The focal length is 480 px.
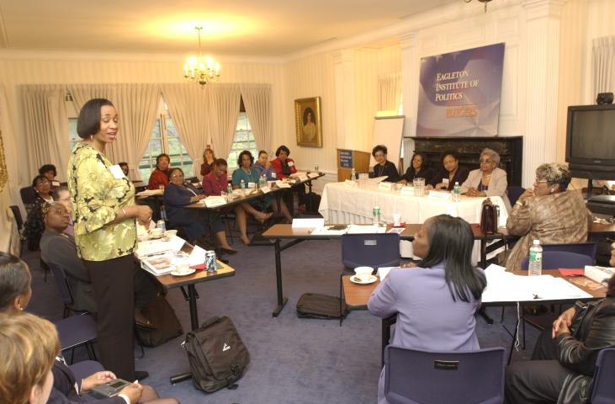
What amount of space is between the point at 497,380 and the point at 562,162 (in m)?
5.35

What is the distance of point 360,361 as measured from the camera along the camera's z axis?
349 centimetres

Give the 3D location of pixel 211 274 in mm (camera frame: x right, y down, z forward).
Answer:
(-635, 482, 3172)

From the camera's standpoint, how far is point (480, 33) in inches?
266

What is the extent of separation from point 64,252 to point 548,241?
11.7 feet

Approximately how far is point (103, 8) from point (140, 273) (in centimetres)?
384

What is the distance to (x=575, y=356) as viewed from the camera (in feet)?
6.78

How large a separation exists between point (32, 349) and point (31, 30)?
286 inches

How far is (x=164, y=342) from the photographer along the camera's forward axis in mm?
3946

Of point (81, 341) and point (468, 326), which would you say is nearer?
point (468, 326)

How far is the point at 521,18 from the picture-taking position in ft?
20.5

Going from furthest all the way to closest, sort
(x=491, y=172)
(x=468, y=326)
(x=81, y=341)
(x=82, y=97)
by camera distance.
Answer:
(x=82, y=97)
(x=491, y=172)
(x=81, y=341)
(x=468, y=326)

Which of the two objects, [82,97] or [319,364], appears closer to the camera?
[319,364]

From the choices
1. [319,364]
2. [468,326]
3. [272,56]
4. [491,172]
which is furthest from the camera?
[272,56]

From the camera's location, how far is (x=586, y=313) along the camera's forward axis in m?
2.27

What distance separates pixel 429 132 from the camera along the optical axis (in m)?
7.66

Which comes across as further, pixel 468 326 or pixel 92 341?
pixel 92 341

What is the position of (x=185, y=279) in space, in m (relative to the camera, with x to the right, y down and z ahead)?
(-0.79, 0.50, 3.11)

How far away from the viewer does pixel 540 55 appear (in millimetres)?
6054

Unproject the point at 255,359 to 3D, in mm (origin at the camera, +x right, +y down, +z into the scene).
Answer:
(-392, 1184, 3596)

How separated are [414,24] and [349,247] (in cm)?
504

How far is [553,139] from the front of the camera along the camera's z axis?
6.24 m

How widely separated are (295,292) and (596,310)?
127 inches
